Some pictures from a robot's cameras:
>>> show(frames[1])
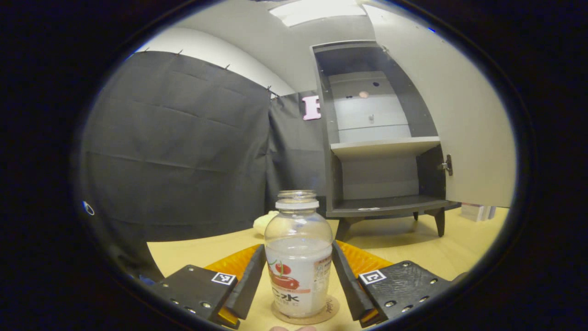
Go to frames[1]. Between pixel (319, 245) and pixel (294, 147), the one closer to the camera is pixel (319, 245).
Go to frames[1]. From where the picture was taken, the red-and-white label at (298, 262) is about 9.4 cm away.
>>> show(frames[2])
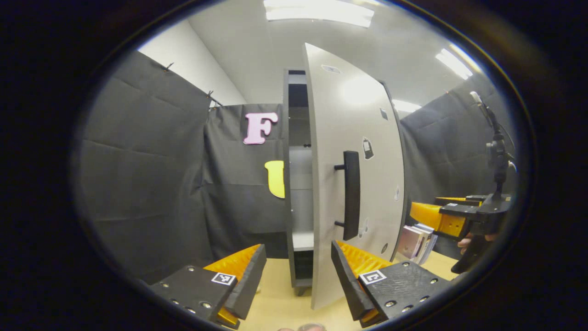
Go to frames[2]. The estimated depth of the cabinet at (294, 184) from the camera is 61.2 cm.
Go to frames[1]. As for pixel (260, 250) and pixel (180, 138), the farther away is pixel (180, 138).
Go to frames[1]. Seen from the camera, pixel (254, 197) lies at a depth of 101.8 cm.
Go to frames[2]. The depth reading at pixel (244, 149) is 102.2 cm.
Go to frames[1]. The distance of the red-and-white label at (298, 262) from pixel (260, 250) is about 4.8 cm.
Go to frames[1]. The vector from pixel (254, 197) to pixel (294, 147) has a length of 51.9 cm.
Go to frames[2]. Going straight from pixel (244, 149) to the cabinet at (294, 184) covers 59.4 cm.
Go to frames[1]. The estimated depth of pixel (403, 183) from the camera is 48.8 cm.
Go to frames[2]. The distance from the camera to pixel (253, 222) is 88.0 cm.
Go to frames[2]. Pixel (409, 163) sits 104.0 cm from the camera.
